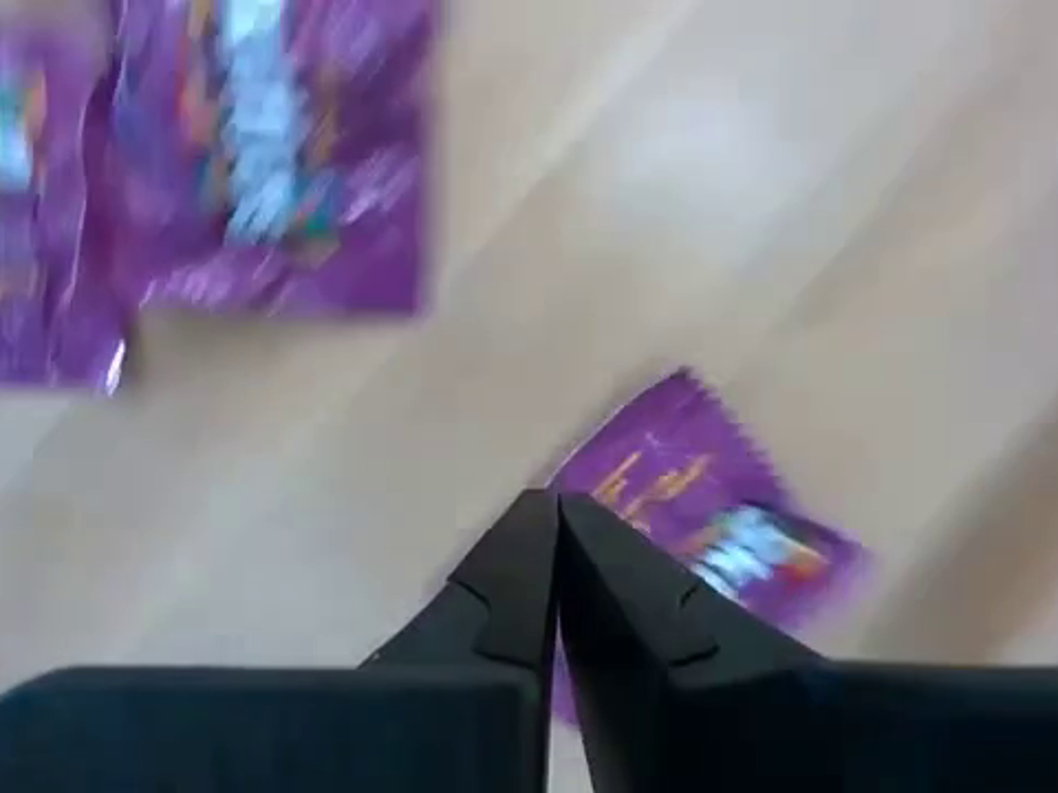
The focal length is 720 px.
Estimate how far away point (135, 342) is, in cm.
15.4
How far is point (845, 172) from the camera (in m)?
0.165
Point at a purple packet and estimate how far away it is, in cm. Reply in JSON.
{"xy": [267, 146], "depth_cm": 14.0}
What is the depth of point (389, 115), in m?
0.149
